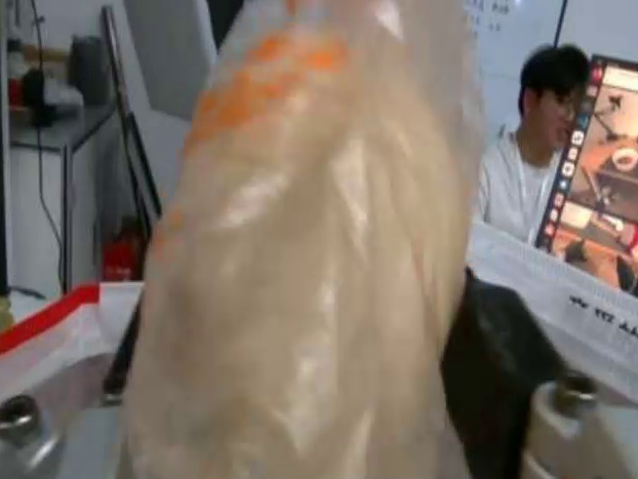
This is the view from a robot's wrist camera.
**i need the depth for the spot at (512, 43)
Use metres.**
2.893 m

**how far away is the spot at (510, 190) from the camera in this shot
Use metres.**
1.938 m

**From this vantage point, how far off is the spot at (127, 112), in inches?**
106.4 in

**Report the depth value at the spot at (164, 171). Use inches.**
113.8 in

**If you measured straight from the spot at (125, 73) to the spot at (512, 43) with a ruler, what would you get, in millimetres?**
2148 mm

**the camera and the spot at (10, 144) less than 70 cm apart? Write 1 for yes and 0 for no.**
0

